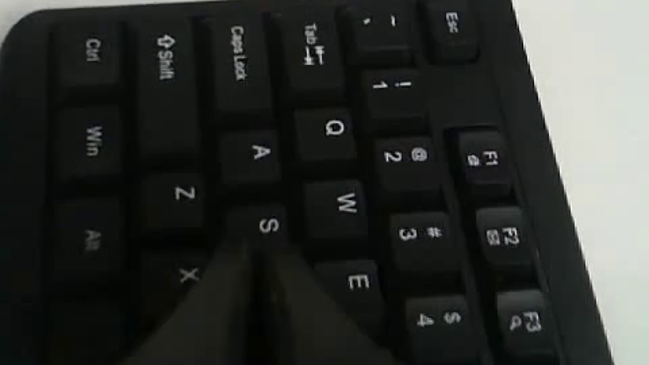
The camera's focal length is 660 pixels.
How far left or right of the fingertips is the keyboard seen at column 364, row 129 in meters? Round it.

Right by 0.03m.

Project the fingertip-to-keyboard vector onto the approach axis: how long is it in meters? Round it.

Roughly 0.05m.

